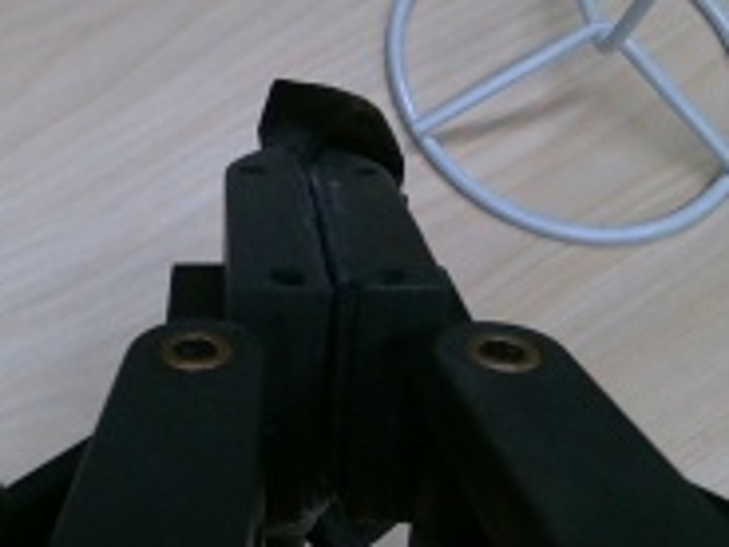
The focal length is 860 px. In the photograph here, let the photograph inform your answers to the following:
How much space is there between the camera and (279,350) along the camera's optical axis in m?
0.09

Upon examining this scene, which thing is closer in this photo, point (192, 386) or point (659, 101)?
point (192, 386)

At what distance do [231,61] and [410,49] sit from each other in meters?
0.07

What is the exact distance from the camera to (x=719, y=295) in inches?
12.10

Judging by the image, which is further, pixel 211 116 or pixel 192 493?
pixel 211 116

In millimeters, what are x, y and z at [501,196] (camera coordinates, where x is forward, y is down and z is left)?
(299, -27, -45)

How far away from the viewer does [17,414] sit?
0.815ft

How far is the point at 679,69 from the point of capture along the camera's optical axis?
33.6 centimetres

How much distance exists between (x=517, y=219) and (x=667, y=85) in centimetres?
6.9

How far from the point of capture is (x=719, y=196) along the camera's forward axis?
31.5cm

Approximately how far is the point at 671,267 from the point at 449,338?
0.799ft

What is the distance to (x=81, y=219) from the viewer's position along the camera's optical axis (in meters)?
0.27

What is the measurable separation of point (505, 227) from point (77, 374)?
0.488 feet

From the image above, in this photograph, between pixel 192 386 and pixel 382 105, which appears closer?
pixel 192 386

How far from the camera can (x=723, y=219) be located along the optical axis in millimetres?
318

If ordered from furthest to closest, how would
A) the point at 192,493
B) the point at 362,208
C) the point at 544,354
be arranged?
the point at 362,208 → the point at 544,354 → the point at 192,493

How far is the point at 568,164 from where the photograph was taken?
12.35 inches

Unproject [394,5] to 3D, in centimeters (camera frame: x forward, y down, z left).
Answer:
(31.8, -10.0, -1.0)

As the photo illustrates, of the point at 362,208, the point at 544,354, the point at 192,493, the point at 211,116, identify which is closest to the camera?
the point at 192,493

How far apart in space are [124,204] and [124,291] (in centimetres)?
3.0

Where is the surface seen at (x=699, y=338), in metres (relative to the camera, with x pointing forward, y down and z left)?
(0.301, 0.021, -0.107)

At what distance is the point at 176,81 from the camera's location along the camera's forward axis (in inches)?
11.64

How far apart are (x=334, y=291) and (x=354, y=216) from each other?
20 mm
